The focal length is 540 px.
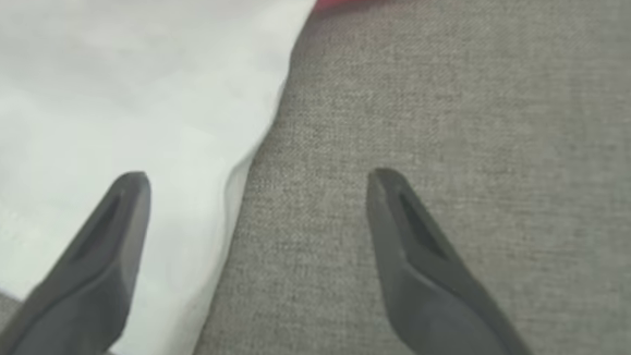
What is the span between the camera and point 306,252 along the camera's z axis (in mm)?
120

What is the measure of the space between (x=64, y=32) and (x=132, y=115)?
0.091 ft

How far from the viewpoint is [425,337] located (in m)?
0.084

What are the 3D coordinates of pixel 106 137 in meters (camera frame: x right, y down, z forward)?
(-0.053, -0.009, 0.131)

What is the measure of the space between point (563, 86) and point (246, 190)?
0.075 m

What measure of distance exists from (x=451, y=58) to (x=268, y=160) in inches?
1.99

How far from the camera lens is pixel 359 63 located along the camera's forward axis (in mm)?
135

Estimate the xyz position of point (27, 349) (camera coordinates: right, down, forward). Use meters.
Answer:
(-0.035, 0.021, 0.065)

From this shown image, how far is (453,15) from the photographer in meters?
0.137

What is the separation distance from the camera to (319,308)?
11.6 centimetres

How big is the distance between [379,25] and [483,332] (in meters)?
0.085

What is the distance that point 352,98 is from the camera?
0.132 meters

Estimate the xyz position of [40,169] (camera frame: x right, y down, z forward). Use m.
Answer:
(-0.068, -0.001, 0.129)

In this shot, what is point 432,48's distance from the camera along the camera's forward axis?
0.134 metres

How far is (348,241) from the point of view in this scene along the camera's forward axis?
0.120m

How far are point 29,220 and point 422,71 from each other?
0.101m

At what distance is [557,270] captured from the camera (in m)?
0.114

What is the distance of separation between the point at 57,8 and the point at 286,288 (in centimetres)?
8.7
